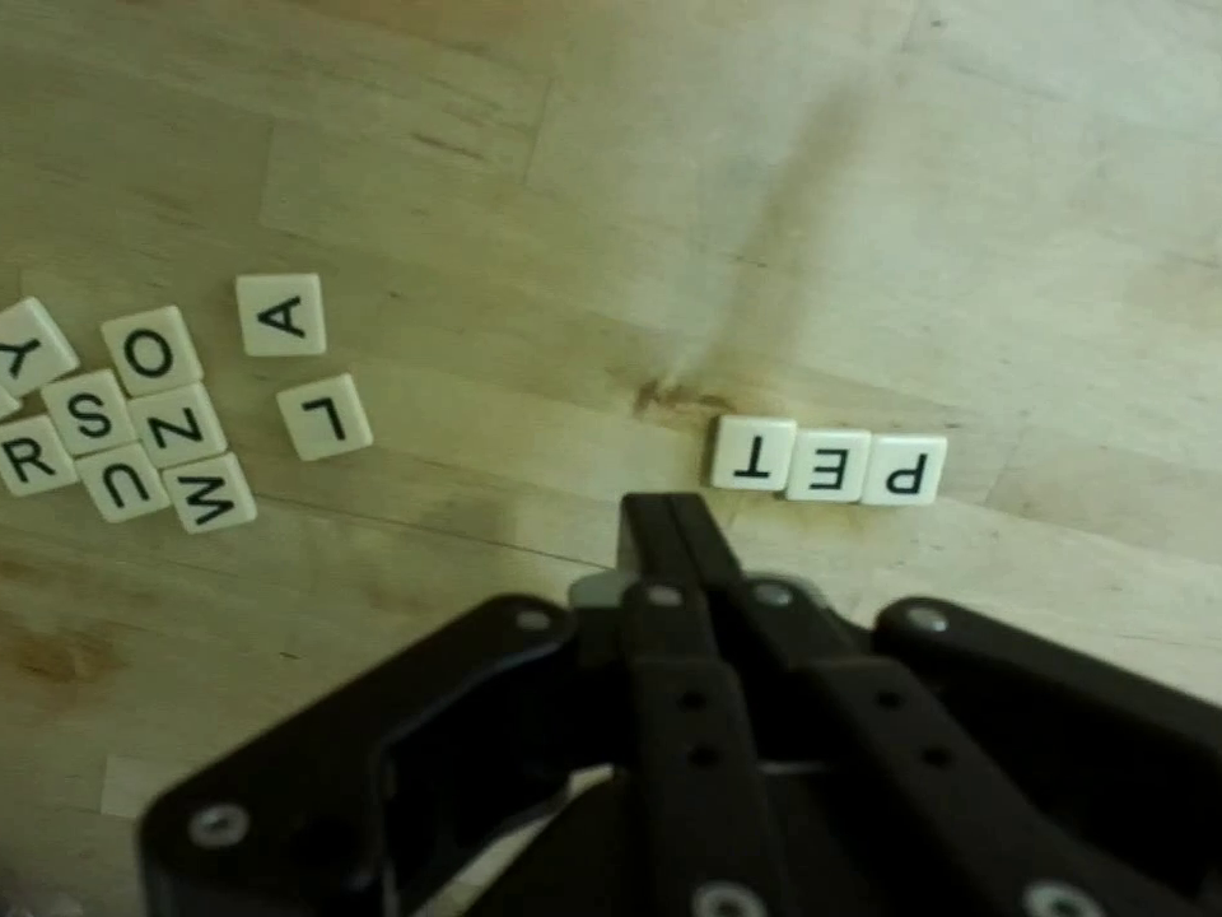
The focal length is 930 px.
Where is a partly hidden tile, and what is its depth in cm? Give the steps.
Position in the image: (21, 341)
Endpoints: (1, 312), (45, 384)
Size in the image = sqrt((45 - 1)^2 + (384 - 312)^2) = 84 px
Physical size ≈ 1.8 cm
Distance from the camera = focal length * physical size / size in the image = 930 * 1.8 / 84 = 19.9 cm
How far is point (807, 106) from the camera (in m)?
0.199
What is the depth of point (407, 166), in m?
0.204
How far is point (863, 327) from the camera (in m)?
0.218
